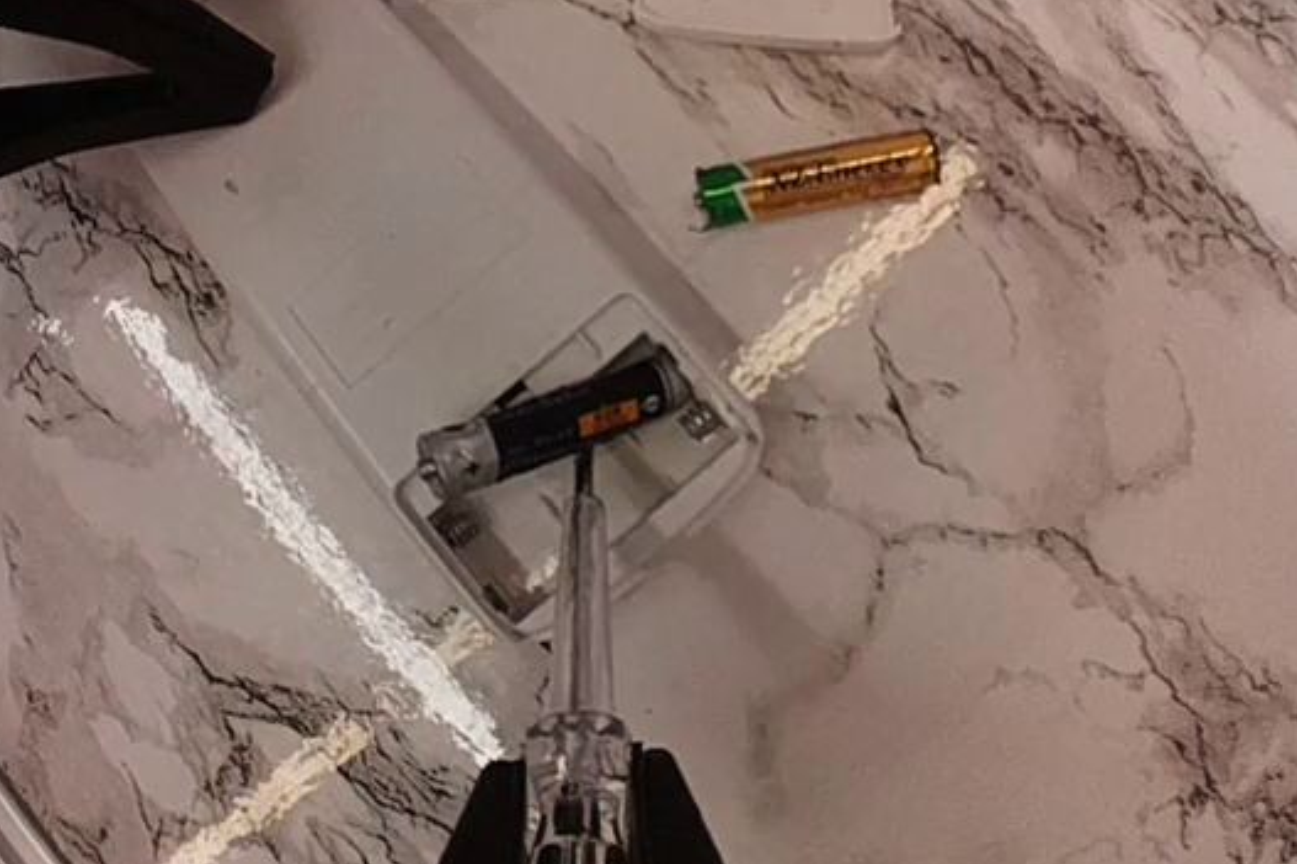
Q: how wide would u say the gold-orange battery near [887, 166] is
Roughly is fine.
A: 11mm
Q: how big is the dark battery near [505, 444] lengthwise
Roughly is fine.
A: 41mm
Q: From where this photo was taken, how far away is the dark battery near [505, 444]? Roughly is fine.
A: 120mm
